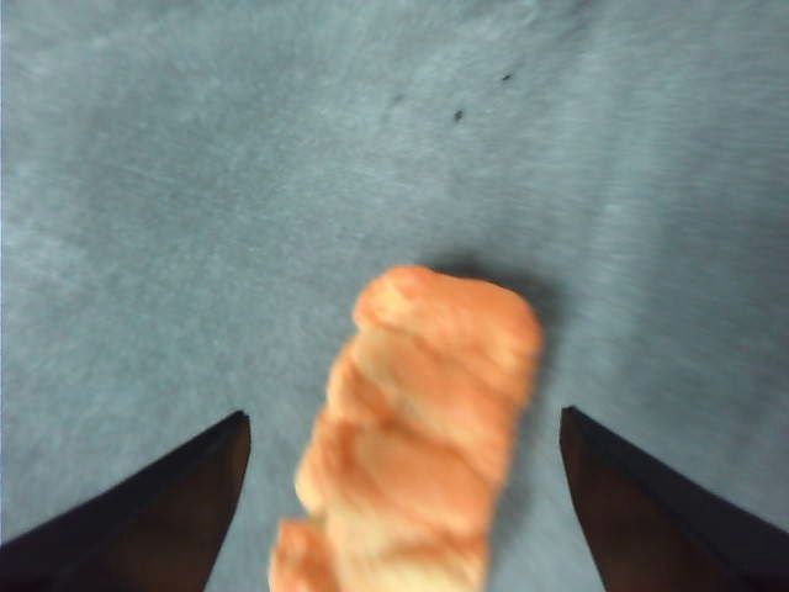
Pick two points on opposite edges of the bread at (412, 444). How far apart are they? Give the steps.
True size ≈ 5.8 cm
Opposite edges: (315, 420), (508, 468)
Apparent size = sqrt((508 - 315)^2 + (468 - 420)^2) = 199 px
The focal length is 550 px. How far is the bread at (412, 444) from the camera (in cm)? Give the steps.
Distance = focal length * true size / apparent size = 550 * 5.8 / 199 = 16.0 cm
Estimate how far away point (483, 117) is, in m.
0.20
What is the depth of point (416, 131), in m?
0.20
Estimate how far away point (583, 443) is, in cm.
10.6
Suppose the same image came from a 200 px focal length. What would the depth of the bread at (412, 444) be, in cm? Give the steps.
Distance = focal length * true size / apparent size = 200 * 5.8 / 199 = 5.8 cm
